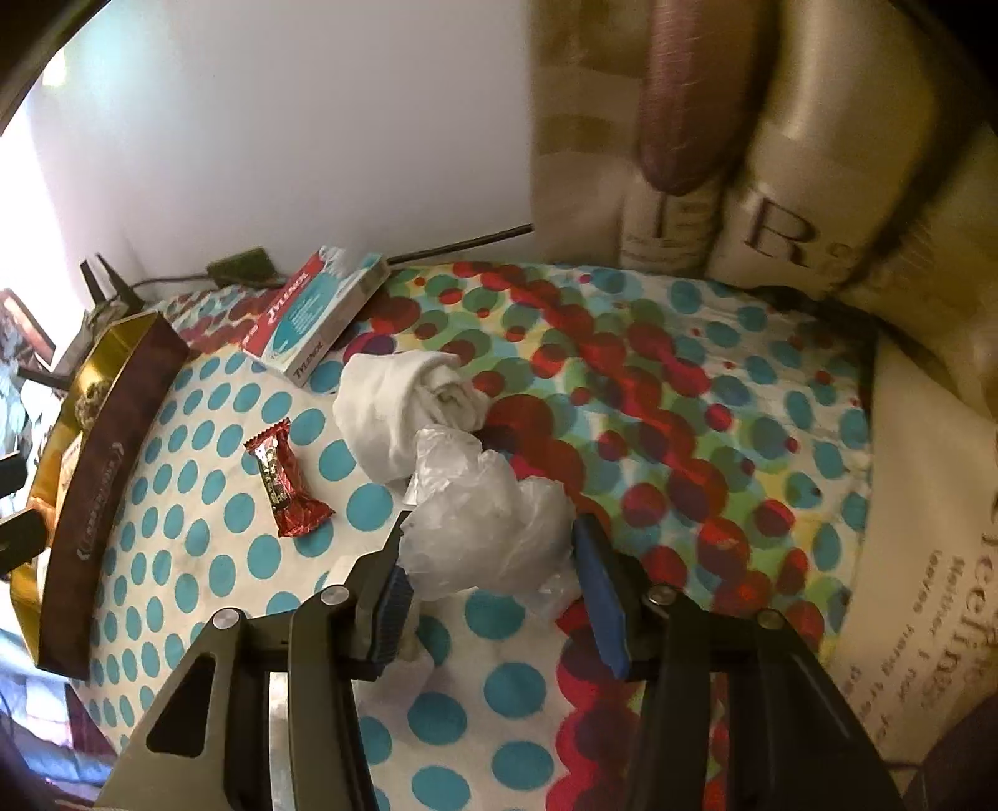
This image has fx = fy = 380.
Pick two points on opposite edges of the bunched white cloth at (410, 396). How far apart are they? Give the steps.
Physical size ≈ 5.8 cm
Edges: (347, 447), (458, 359)
Size in the image = sqrt((458 - 347)^2 + (447 - 359)^2) = 142 px
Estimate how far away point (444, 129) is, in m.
0.185
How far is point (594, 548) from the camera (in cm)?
9.6
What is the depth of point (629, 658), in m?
0.061
